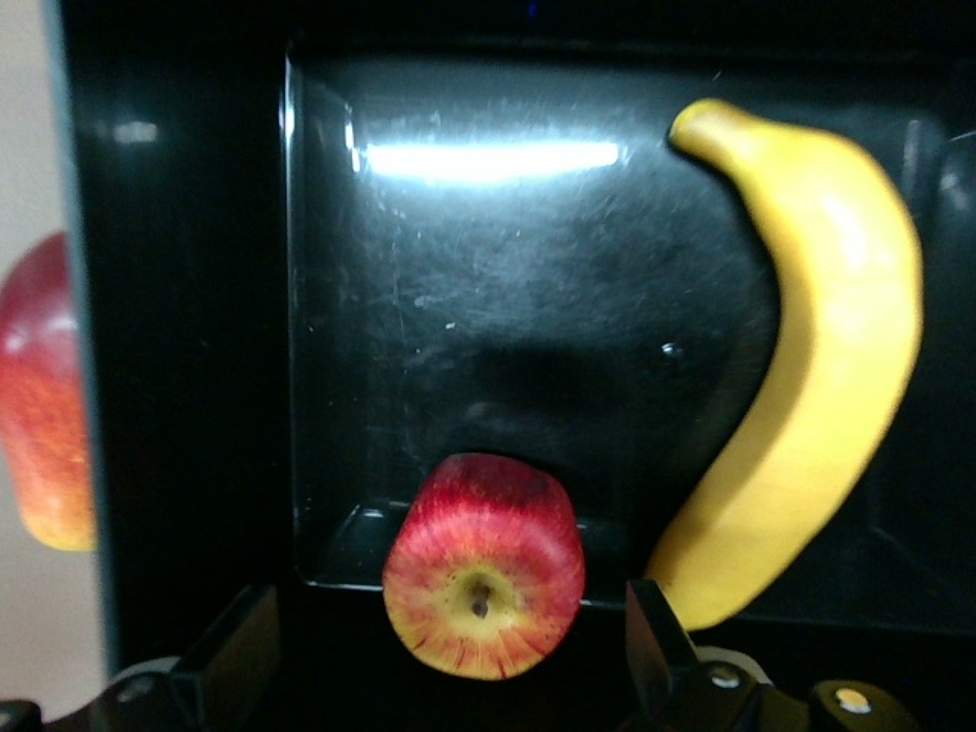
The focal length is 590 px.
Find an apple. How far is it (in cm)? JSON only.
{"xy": [482, 566], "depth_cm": 18.3}
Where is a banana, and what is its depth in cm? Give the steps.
Position in the image: (824, 351)
Opposite edges: (778, 575), (802, 128)
Apparent span = sqrt((802 - 778)**2 + (575 - 128)**2) = 448 px
Physical span ~ 15.4 cm
Depth = focal length * physical span / apparent span = 590 * 15.4 / 448 = 20.3 cm
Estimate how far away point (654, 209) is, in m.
0.219
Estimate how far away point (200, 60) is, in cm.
16.6
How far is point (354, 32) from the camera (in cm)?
20.4
